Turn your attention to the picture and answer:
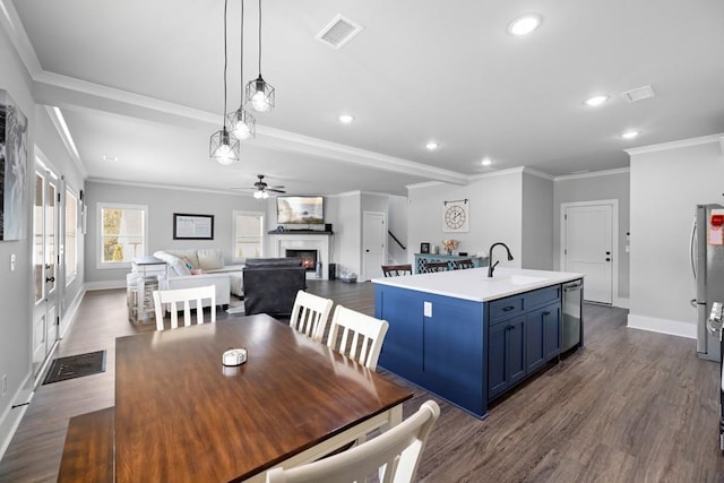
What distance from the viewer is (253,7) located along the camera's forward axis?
1827mm

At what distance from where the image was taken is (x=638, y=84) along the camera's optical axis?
270 cm

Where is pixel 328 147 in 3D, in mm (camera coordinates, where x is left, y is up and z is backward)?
(454, 1276, -4387)

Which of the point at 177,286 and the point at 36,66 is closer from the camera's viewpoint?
the point at 36,66

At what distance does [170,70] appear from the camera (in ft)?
8.20

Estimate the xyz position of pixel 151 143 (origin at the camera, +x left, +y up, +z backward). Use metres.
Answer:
(2.90, 1.35, -4.43)

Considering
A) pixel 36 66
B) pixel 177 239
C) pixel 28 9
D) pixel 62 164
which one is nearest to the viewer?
pixel 28 9

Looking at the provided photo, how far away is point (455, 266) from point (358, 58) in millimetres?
3232

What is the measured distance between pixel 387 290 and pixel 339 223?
6642 mm

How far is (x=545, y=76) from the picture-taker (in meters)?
2.57

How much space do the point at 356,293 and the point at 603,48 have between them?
5655mm

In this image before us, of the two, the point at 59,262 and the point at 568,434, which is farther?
the point at 59,262

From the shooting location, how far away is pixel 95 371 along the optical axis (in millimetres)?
3016

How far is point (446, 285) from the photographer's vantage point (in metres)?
2.68

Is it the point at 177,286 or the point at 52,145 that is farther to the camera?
the point at 177,286

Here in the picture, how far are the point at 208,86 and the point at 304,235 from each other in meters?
6.65

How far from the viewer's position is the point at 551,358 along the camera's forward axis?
3.08 metres

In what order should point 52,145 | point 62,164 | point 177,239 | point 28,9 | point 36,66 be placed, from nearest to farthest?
1. point 28,9
2. point 36,66
3. point 52,145
4. point 62,164
5. point 177,239

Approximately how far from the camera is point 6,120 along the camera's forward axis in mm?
1837

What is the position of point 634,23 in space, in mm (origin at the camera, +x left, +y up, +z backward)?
(-1632, 1309, -1936)

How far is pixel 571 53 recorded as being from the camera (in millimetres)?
2252

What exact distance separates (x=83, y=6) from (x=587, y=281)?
299 inches

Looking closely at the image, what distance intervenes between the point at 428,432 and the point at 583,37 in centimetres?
253
